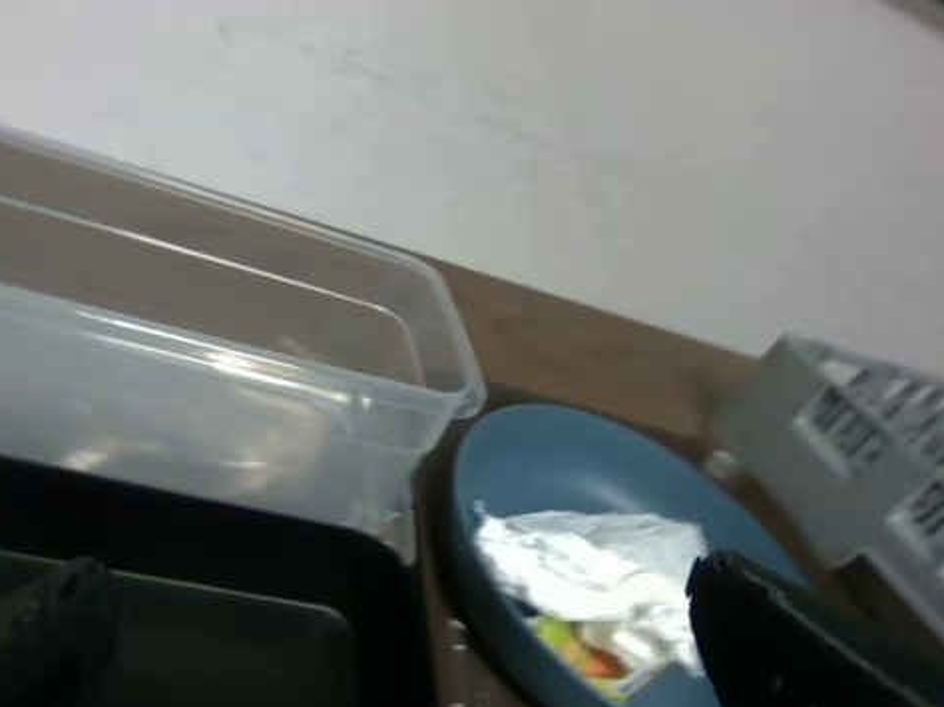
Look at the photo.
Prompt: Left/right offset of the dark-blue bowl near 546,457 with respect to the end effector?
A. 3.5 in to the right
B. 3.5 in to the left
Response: A

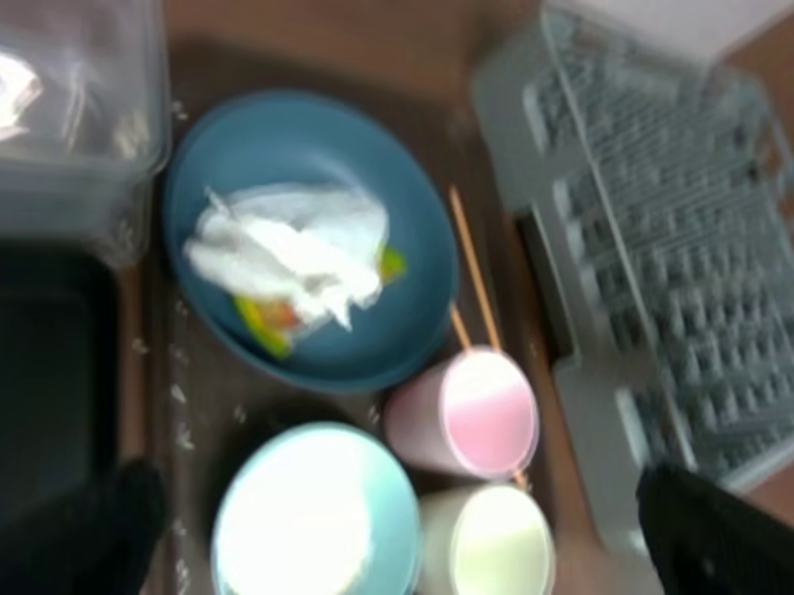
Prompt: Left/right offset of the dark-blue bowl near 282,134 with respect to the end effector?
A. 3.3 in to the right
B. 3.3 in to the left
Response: B

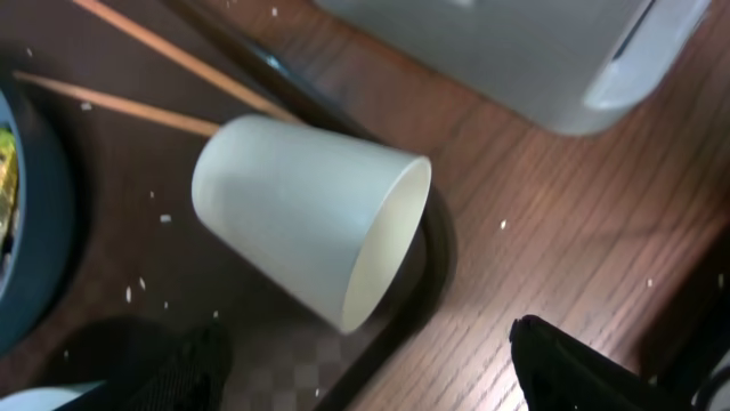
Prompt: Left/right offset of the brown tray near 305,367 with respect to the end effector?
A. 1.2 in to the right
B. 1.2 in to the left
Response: B

